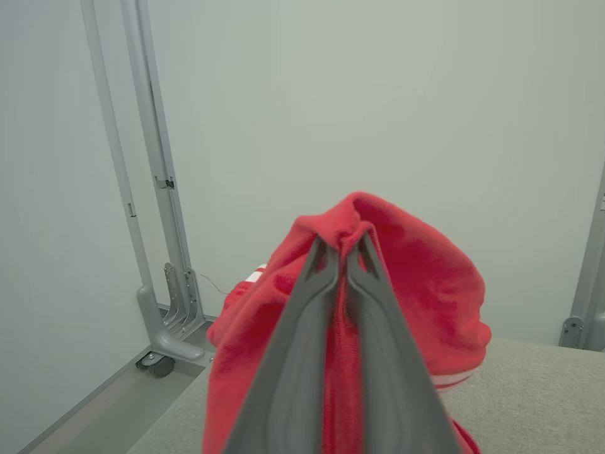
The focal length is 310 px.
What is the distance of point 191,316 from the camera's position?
39.20 inches

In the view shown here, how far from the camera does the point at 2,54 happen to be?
1.616ft

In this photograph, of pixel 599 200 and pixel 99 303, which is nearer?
pixel 599 200

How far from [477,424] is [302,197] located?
547 mm

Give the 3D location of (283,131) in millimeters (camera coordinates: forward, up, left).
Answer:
(691, 214, 40)

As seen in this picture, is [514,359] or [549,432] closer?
[549,432]

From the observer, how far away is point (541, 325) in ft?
2.027

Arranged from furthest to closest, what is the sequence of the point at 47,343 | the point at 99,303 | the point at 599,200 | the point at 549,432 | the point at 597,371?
the point at 99,303 > the point at 47,343 > the point at 599,200 > the point at 597,371 > the point at 549,432

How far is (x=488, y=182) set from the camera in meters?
0.568

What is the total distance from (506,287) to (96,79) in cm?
95.2

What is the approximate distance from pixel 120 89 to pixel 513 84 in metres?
0.801

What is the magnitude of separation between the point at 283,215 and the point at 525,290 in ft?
1.836

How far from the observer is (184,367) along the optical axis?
2.826ft

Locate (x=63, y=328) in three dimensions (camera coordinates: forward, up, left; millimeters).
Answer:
(651, -203, 473)

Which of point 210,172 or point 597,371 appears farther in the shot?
point 210,172

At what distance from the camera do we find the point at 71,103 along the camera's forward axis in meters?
0.607

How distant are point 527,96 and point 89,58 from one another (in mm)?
834

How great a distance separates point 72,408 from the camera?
2.242ft

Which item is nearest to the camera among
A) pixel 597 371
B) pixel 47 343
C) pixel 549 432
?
pixel 549 432

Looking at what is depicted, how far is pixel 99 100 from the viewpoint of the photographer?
2.161 feet

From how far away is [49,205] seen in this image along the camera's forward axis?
0.598m

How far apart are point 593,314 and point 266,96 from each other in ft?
2.738

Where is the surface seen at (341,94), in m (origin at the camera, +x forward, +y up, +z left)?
(0.618, 0.271, -0.081)
